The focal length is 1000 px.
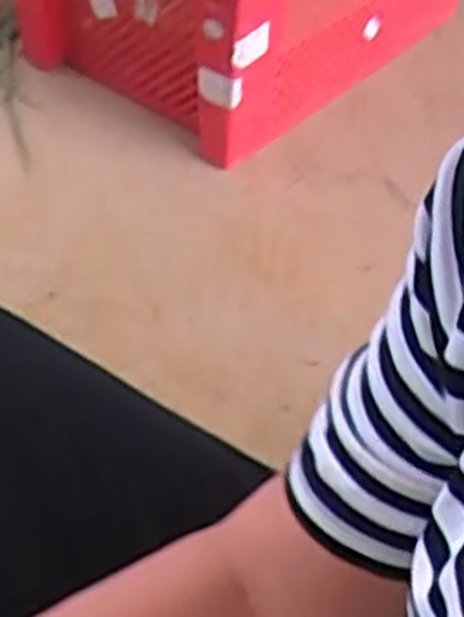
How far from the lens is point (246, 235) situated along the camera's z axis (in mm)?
1127

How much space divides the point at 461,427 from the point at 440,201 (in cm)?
6.5

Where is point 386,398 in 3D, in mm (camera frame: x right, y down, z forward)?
(48, 28, 321)

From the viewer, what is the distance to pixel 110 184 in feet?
3.809

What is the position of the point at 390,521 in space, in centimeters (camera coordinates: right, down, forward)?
(5.1, 6.8, 32.9)

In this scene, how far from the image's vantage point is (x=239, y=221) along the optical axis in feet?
3.743

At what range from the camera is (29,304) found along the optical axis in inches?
40.33

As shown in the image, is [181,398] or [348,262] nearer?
[181,398]

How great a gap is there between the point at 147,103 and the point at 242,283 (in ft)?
1.064

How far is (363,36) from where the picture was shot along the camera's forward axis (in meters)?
1.273

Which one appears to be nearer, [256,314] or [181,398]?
[181,398]

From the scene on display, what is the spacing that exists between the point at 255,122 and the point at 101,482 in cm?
71.6

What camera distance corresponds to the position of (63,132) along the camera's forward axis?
120.0cm

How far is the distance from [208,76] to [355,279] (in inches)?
10.63

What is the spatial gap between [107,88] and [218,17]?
304 mm

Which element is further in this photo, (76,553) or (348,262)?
(348,262)

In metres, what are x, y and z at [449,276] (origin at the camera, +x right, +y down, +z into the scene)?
(0.061, -0.009, 0.286)

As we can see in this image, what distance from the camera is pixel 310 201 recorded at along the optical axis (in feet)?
3.819

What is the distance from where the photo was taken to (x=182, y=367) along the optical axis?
3.263ft

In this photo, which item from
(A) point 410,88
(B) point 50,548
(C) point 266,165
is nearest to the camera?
(B) point 50,548

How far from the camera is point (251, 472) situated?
54.8 centimetres

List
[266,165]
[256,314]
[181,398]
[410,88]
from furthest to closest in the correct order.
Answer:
[410,88], [266,165], [256,314], [181,398]

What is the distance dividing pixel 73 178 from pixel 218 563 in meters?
0.819
